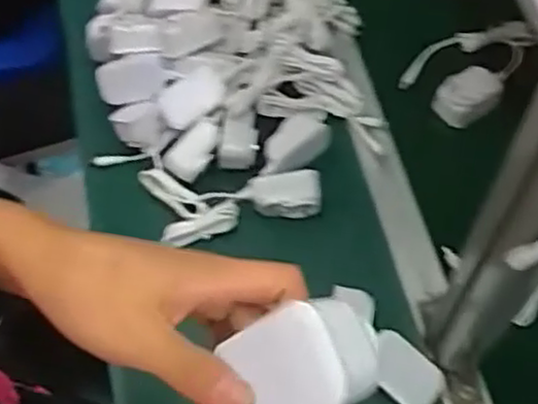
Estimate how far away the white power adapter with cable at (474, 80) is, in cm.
80.2
